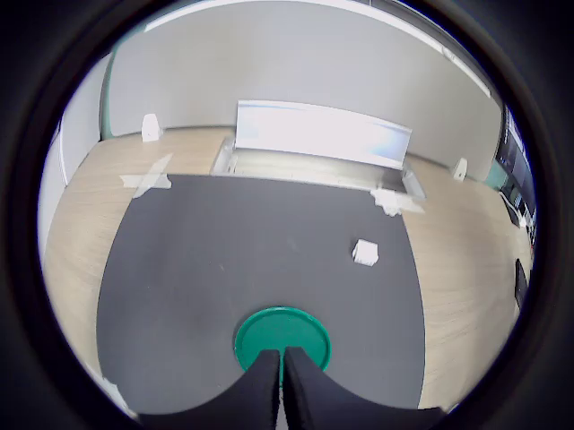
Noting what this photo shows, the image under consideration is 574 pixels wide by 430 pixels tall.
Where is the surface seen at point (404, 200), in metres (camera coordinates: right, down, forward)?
(0.181, -0.035, 0.361)

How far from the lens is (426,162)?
18.13 inches

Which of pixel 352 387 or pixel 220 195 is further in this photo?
pixel 220 195

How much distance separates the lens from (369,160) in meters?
0.43

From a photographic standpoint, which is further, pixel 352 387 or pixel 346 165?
pixel 346 165

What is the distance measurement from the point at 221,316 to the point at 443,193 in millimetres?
433

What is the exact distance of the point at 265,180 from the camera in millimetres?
347

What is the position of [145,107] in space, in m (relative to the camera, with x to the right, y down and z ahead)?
(-0.288, -0.229, 0.357)

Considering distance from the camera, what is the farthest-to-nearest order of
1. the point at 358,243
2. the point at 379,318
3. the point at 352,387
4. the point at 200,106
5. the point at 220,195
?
the point at 200,106, the point at 220,195, the point at 358,243, the point at 379,318, the point at 352,387

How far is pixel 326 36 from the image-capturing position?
26.9 cm

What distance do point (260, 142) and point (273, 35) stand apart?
21.4 cm

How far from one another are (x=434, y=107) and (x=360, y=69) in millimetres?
169

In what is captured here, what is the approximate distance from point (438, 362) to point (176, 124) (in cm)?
58.1

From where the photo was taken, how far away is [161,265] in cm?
24.2

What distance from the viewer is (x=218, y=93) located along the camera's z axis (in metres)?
0.36

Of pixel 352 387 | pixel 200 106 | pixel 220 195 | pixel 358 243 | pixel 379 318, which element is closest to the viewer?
pixel 352 387

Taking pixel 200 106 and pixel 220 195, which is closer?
pixel 220 195

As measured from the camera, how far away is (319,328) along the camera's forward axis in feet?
0.71

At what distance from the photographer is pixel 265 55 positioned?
1.000ft

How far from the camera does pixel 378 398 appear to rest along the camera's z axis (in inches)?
6.54

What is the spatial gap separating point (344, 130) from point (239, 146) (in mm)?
183

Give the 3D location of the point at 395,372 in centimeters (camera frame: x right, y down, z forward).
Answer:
(11.1, 15.9, 18.8)

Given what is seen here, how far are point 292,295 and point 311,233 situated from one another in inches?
3.24
